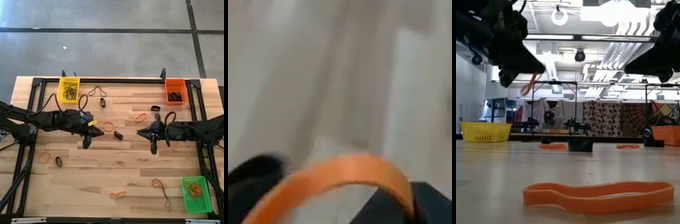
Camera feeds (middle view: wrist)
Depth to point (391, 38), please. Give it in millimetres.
Looks like 390 millimetres.
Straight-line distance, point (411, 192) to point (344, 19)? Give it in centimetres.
Estimated: 30.4 centimetres.
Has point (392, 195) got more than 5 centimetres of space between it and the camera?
yes
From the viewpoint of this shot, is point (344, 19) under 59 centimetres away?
yes
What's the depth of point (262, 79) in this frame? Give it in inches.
About 12.5 inches from the camera.
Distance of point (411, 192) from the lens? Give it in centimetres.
I'd estimate 9.8 centimetres.
